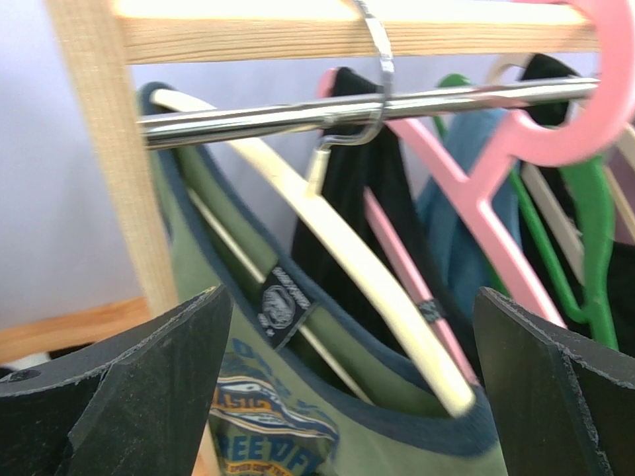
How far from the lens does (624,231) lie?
35.7cm

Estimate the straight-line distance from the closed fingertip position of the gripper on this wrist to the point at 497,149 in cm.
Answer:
11.5

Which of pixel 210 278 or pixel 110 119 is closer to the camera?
pixel 110 119

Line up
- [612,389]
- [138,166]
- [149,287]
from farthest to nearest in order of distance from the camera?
[149,287] → [138,166] → [612,389]

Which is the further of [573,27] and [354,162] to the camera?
[354,162]

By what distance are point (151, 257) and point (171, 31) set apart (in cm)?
8.0

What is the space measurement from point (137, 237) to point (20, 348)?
628 millimetres

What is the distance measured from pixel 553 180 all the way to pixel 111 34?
0.365 m

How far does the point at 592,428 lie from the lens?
0.070 meters

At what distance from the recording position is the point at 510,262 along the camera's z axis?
0.682 ft

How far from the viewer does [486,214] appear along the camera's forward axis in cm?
22.1

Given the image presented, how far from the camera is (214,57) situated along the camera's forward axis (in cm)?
11.4

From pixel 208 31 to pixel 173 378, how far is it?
8.5 cm

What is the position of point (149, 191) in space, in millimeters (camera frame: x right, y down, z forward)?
(-50, -14, 134)

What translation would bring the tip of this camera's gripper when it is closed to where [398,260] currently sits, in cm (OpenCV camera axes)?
(5.0, -0.3, 17.3)

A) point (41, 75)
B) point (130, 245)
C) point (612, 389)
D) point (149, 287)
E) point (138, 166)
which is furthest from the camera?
point (41, 75)

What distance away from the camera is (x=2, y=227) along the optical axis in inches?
20.32

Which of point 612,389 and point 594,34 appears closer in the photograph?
point 612,389

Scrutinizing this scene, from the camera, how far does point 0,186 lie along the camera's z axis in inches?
18.71

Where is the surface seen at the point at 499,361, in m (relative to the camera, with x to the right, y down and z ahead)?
(0.052, 0.035, 0.117)

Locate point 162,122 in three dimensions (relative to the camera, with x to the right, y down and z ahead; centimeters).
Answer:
(-4.5, -3.3, 12.9)

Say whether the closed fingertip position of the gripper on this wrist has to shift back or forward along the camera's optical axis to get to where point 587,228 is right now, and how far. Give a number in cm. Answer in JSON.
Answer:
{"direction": "forward", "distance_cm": 9.8}

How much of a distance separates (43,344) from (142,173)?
2.110 feet

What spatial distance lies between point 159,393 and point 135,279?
2.056 feet

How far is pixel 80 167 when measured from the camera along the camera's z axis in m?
0.492

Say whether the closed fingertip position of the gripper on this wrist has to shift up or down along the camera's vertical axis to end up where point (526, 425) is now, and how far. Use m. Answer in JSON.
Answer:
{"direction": "down", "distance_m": 0.025}

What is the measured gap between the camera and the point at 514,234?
338 mm
